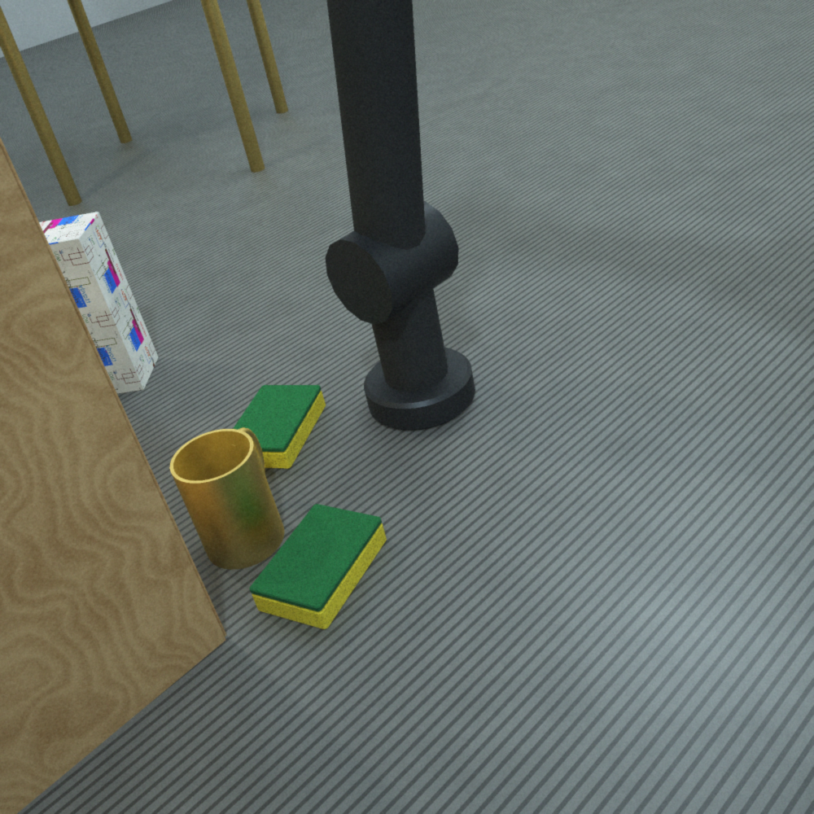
(1) Guess how far the mug at x=229, y=499 is from the lens. Answer in a sentence.
Solution: It's about 74.9 cm away.
(2) Guess how far the spot at pixel x=672, y=766 is from the lens. Answer in a sentence.
Solution: It's about 56.5 cm away.
(3) Guess how far the sponge at x=319, y=566 is from the lens. Answer in a sentence.
Solution: It's about 73.6 cm away.
(4) Guess how far the spot at pixel x=166, y=530 is from the lens. Answer in a sentence.
Solution: It's about 64.9 cm away.
(5) Guess how far the spot at pixel x=96, y=345 is from the lens. Answer in a sentence.
Solution: It's about 105.4 cm away.
